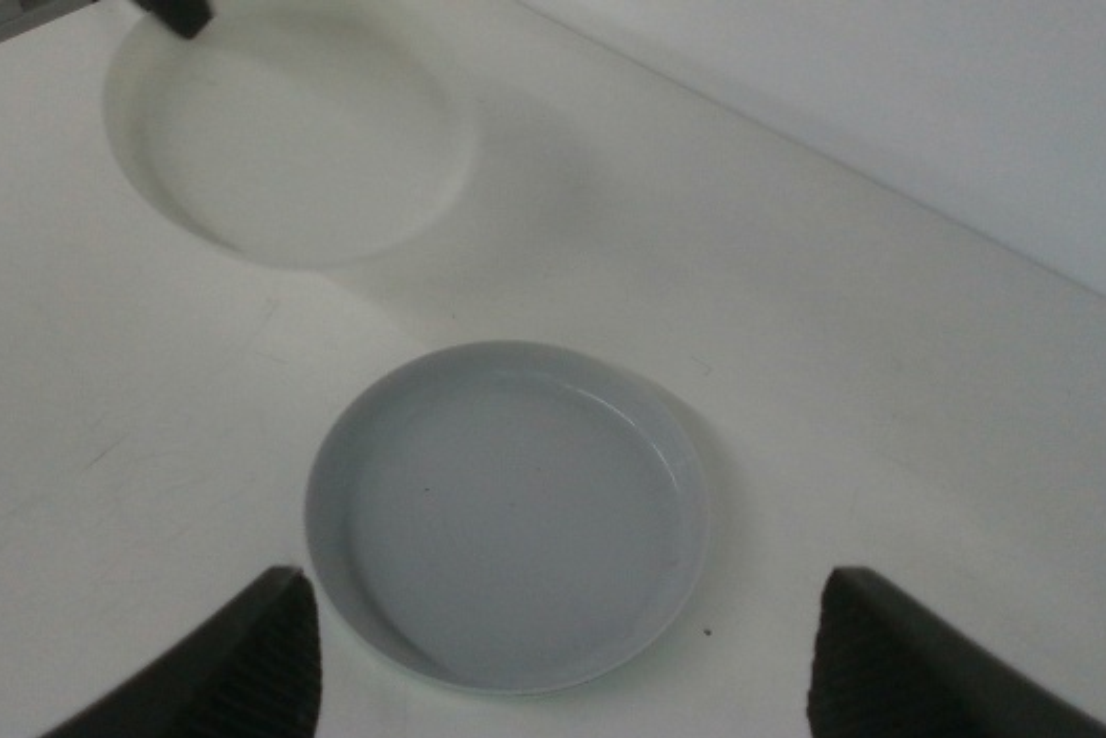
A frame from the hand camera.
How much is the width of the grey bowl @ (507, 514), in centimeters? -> 18.3
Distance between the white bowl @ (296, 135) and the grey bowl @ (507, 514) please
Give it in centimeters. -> 25.7
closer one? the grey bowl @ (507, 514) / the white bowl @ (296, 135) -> grey bowl
